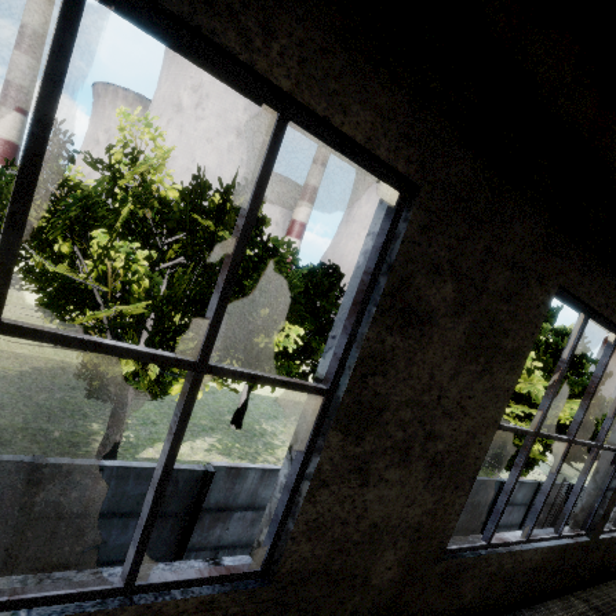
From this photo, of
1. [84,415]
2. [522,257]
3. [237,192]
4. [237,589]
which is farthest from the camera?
[84,415]

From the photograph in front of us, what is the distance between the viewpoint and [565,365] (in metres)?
4.58

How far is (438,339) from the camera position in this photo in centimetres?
314

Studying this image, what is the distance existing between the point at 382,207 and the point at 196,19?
151 cm

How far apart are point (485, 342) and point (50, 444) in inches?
582

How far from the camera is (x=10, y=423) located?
1393 centimetres

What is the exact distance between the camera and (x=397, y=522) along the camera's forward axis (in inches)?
133

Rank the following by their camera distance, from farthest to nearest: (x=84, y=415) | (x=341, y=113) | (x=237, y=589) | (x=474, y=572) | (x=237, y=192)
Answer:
(x=84, y=415)
(x=237, y=192)
(x=474, y=572)
(x=237, y=589)
(x=341, y=113)

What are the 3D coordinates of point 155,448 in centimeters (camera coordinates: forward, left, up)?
(1620, 594, -546)

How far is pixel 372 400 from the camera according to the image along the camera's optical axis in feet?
9.42

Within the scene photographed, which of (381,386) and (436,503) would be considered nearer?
(381,386)

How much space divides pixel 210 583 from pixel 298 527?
2.08 feet

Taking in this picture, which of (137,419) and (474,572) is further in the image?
(137,419)

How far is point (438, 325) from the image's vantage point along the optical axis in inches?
122

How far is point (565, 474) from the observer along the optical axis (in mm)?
43453

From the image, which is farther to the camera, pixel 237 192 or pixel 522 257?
pixel 237 192

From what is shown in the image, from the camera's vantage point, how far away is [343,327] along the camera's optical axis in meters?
2.76

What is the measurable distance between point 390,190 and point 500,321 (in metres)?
1.51

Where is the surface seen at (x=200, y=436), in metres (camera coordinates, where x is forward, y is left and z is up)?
(19.15, 4.88, -5.82)

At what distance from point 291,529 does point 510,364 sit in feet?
7.48

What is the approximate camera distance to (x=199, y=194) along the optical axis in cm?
1221

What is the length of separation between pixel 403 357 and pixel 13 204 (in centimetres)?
231

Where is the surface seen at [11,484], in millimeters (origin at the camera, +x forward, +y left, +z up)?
(5764, 4254, -2530)
